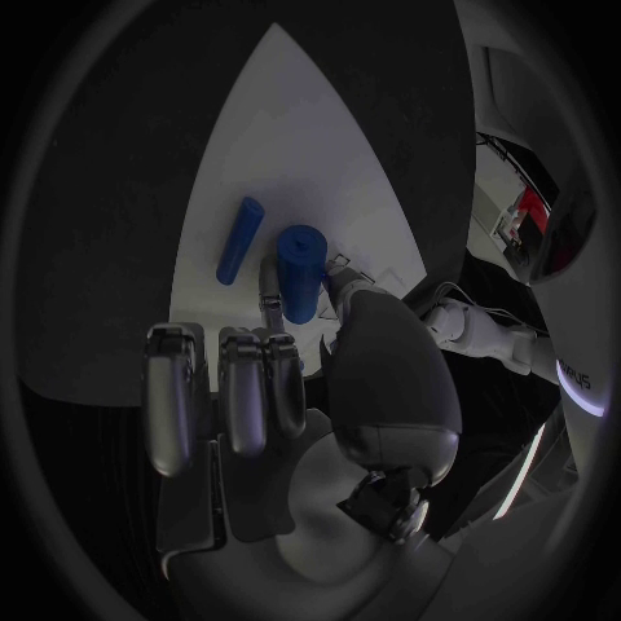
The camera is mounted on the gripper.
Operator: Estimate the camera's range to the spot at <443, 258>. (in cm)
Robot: The spot at <443, 258> sits about 30.1 centimetres away.
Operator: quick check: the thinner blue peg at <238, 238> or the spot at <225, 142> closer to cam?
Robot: The spot at <225, 142> is closest.
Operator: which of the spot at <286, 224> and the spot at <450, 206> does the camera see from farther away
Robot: The farther one is the spot at <450, 206>.
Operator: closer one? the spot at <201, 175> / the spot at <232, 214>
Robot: The spot at <201, 175> is closer to the camera.
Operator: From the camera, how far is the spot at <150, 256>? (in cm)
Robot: It's roughly 9.1 centimetres from the lens.
